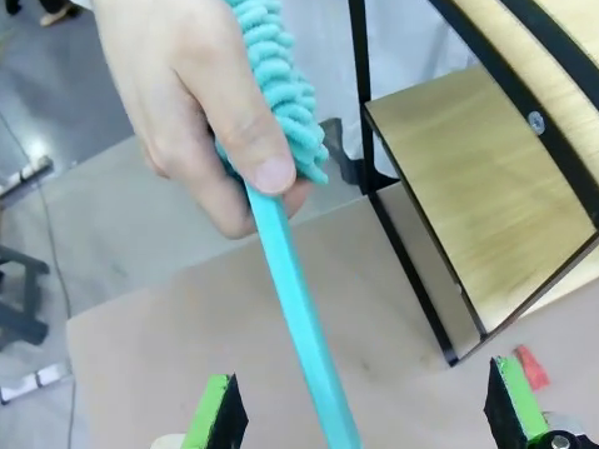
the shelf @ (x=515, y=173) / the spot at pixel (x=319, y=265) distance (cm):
23
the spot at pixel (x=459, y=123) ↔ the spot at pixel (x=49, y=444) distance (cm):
168
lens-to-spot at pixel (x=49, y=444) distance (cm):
133
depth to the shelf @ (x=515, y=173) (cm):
30
